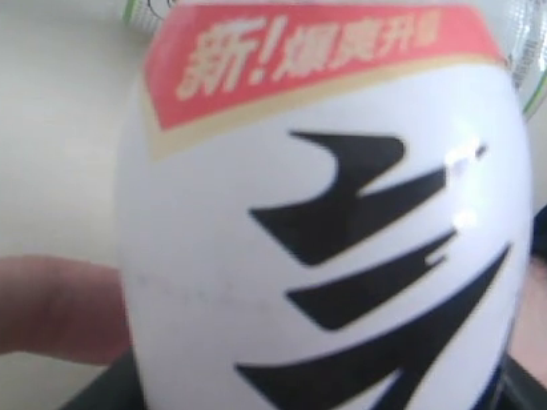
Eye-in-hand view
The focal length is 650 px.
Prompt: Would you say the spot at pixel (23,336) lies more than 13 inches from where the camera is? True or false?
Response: False

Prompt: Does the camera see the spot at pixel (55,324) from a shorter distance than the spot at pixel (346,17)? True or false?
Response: False

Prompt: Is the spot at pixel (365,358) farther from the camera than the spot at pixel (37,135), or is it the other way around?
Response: I'd go with the spot at pixel (37,135).

